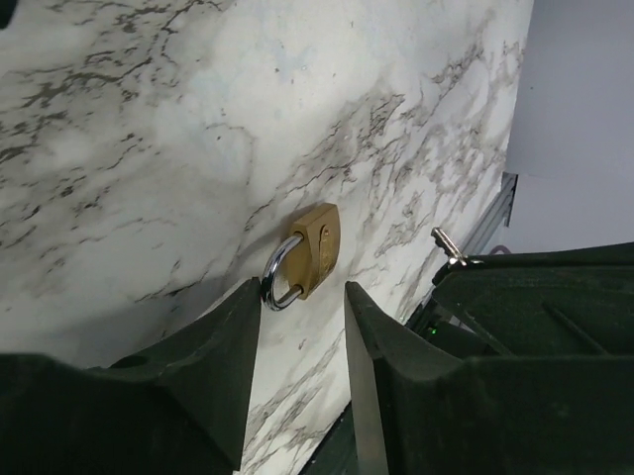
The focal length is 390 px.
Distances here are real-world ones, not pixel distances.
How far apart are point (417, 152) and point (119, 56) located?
20.9 cm

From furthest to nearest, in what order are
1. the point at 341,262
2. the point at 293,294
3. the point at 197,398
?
the point at 341,262 > the point at 293,294 > the point at 197,398

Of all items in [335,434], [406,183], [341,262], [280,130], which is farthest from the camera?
[335,434]

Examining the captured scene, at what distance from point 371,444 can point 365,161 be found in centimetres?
16.3

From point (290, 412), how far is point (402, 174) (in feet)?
0.543

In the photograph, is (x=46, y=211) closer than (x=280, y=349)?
Yes

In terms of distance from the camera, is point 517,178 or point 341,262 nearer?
point 341,262

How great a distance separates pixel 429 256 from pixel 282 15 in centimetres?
26.8

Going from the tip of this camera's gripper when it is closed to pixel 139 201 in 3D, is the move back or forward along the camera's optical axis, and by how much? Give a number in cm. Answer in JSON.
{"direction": "back", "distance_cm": 3.5}

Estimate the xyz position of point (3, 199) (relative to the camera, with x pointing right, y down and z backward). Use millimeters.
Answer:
(-72, -10, -87)

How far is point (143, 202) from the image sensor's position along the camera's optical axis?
0.378 feet

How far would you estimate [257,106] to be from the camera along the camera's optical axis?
0.460 ft

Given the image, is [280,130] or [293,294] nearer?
[280,130]

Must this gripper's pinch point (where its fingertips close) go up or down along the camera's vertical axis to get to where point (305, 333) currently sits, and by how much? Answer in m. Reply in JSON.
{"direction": "down", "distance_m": 0.032}

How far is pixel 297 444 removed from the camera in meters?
0.248

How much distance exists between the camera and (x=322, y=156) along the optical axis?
0.181 metres

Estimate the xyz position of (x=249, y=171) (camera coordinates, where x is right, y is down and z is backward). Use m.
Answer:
(-0.027, -0.027, -0.146)

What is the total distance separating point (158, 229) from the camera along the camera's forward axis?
0.401 ft

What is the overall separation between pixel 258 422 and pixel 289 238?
0.105 meters

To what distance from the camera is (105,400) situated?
4.5 centimetres

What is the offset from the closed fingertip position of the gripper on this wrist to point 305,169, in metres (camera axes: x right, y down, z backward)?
(0.000, -0.051, -0.025)

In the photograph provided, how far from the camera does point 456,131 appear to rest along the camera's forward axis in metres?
0.321

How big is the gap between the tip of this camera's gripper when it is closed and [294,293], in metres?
0.026

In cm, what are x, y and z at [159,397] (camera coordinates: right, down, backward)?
(-2.2, 2.1, -5.3)

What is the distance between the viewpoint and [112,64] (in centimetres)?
9.7

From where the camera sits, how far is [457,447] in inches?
1.58

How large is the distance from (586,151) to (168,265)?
0.535 metres
